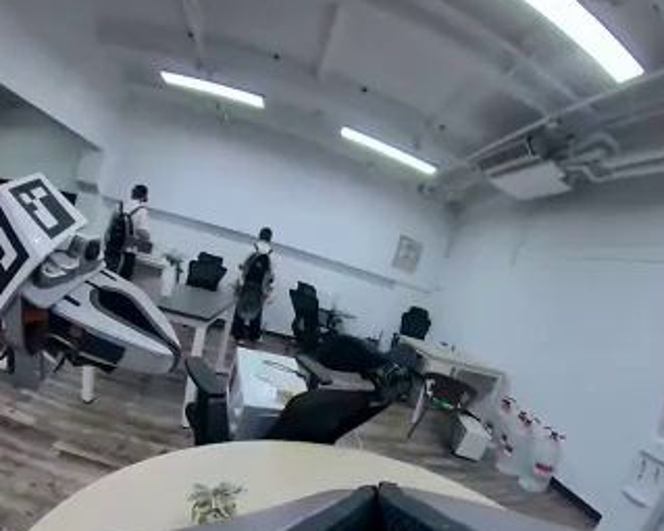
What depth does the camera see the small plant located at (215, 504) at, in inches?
about 14.4 inches

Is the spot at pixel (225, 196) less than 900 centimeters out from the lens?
yes

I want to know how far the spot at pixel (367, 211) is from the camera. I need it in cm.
about 491.9 centimeters

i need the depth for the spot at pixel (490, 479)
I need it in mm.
about 1918 millimeters

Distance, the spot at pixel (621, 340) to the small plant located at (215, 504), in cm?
about 287.1 centimeters

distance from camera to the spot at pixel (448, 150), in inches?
about 150.0 inches

